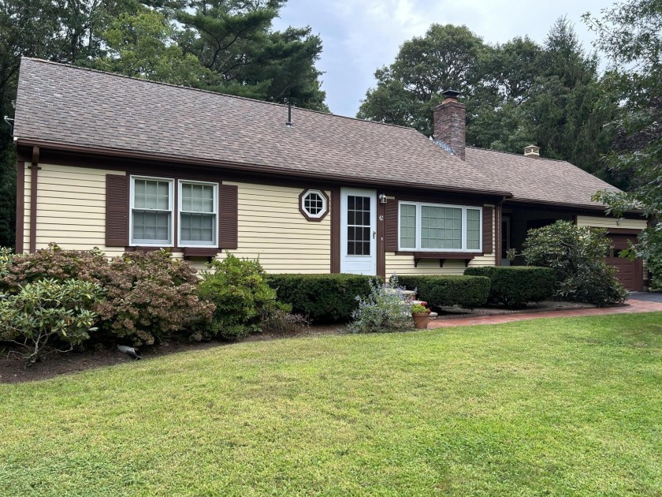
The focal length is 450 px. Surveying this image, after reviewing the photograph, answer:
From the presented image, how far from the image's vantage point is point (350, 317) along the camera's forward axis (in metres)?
8.35

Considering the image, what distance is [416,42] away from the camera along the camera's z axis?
35875mm

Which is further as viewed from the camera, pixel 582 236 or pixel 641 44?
pixel 641 44

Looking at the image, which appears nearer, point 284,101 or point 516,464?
point 516,464

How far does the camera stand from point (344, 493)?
245 centimetres

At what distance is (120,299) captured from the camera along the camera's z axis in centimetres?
580

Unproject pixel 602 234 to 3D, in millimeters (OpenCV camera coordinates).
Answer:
(7062, -359, 11633)

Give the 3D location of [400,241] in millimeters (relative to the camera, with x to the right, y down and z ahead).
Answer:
(1697, -182, 10883)

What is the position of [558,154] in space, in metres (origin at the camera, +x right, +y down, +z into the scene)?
(13.21, -5.47, 25.98)

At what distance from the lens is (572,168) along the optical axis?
1903cm

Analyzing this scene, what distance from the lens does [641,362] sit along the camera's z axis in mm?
5215

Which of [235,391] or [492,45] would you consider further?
[492,45]

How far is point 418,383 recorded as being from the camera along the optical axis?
4.30 m

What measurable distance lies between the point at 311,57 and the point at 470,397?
82.0 feet

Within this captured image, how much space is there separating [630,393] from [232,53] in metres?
25.9

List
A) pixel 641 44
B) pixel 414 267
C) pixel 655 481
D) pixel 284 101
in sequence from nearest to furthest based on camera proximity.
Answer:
pixel 655 481 → pixel 414 267 → pixel 641 44 → pixel 284 101

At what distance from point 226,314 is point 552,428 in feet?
15.8

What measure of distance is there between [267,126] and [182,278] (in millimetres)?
6015

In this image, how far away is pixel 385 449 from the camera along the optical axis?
293 centimetres

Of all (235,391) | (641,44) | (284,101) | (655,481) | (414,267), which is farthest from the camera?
(284,101)

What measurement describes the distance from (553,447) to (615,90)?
25.0 ft

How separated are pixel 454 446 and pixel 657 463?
4.07ft

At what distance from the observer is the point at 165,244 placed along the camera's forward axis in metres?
8.47
